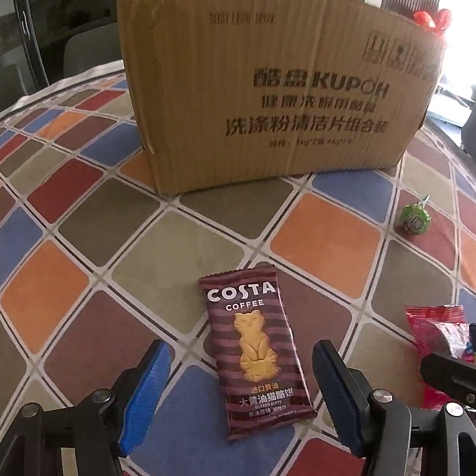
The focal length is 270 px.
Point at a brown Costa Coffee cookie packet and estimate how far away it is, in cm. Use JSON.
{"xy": [252, 345], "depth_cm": 13.1}
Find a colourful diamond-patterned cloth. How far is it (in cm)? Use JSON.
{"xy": [46, 264], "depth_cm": 15.8}
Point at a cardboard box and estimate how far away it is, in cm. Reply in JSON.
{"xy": [250, 80], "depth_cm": 11.8}
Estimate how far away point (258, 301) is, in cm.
14.3
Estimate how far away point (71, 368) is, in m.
0.127
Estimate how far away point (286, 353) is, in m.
0.130
